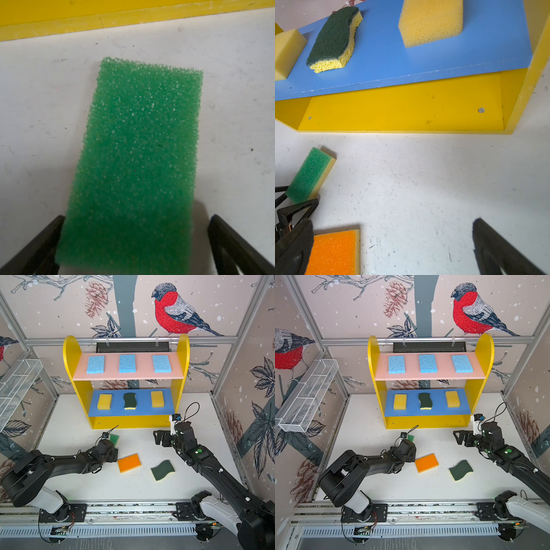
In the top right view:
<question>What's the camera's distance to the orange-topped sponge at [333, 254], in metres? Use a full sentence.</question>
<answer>The camera is separated from the orange-topped sponge at [333, 254] by 0.251 metres.</answer>
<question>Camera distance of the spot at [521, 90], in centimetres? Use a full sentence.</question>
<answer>The z-distance from the camera to the spot at [521, 90] is 18.4 centimetres.</answer>
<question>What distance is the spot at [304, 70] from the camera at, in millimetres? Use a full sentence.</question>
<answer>The spot at [304, 70] lies at roughly 270 millimetres from the camera.</answer>
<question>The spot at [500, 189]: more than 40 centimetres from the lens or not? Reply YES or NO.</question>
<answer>NO</answer>
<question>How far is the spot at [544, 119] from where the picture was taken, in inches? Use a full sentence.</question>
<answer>Measured from the camera, the spot at [544, 119] is 10.5 inches away.</answer>
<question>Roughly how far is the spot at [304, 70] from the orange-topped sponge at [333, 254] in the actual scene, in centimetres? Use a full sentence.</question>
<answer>Measured in 3D, the distance from the spot at [304, 70] to the orange-topped sponge at [333, 254] is 30.0 centimetres.</answer>
